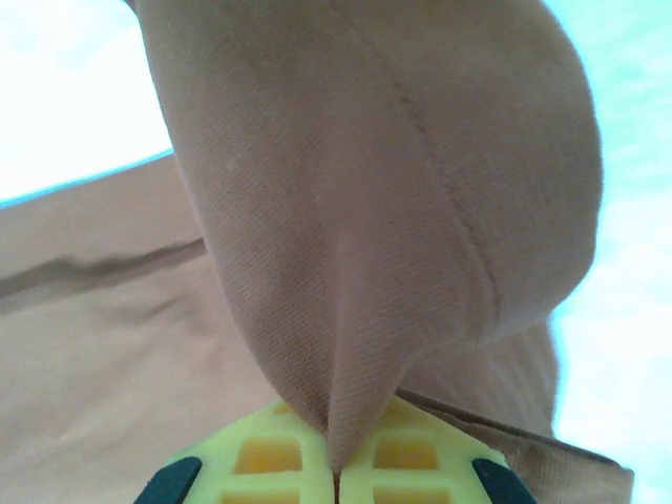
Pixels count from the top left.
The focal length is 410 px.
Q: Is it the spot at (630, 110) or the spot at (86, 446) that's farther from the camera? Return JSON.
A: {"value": "spot at (86, 446)"}
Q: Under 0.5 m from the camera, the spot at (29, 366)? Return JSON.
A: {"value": true}
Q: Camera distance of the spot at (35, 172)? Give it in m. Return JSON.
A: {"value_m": 0.31}
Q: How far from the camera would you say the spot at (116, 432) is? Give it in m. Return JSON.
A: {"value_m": 0.33}
